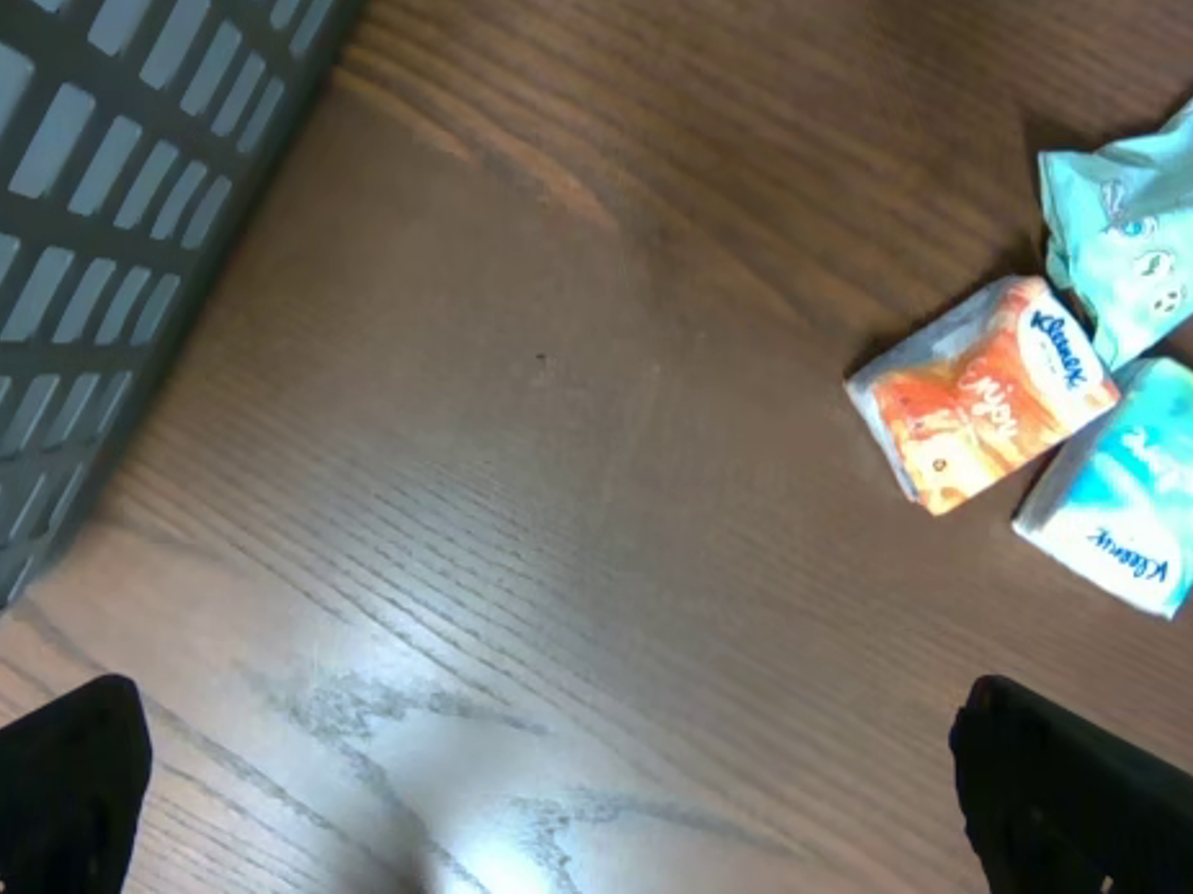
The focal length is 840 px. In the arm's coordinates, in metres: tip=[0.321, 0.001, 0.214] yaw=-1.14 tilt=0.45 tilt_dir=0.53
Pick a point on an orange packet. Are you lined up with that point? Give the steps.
Orange packet: pixel (985, 390)
Where the gripper would land: (565, 520)
Gap right in the image ~ 0.138 m
Gap up in the image ~ 0.049 m
Image right, in the arm's axes = (cos(yaw), sin(yaw)) = (cos(-1.14), sin(-1.14)) = (0.418, -0.909)
Image up, in the arm's axes = (-sin(yaw), cos(yaw)) = (0.909, 0.418)
Move = gap right * image right + gap up * image up = 0.138 * (0.418, -0.909) + 0.049 * (0.909, 0.418) = (0.102, -0.105) m
Target = tip + move = (0.321, 0.001) + (0.102, -0.105) = (0.423, -0.104) m
Length of the move = sqrt(0.102**2 + (-0.105)**2) = 0.146 m
Lined up (within 0.02 m)? 0.146 >= 0.02, so no
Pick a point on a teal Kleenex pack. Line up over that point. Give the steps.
Teal Kleenex pack: pixel (1150, 483)
Where the gripper would land: (565, 520)
Gap right in the image ~ 0.194 m
Gap up in the image ~ 0.019 m
Image right, in the arm's axes = (cos(yaw), sin(yaw)) = (cos(-1.14), sin(-1.14)) = (0.418, -0.909)
Image up, in the arm's axes = (-sin(yaw), cos(yaw)) = (0.909, 0.418)
Move = gap right * image right + gap up * image up = 0.194 * (0.418, -0.909) + 0.019 * (0.909, 0.418) = (0.098, -0.168) m
Target = tip + move = (0.321, 0.001) + (0.098, -0.168) = (0.419, -0.167) m
Length of the move = sqrt(0.098**2 + (-0.168)**2) = 0.194 m
Already lined up (within 0.02 m)? 0.194 >= 0.02, so no
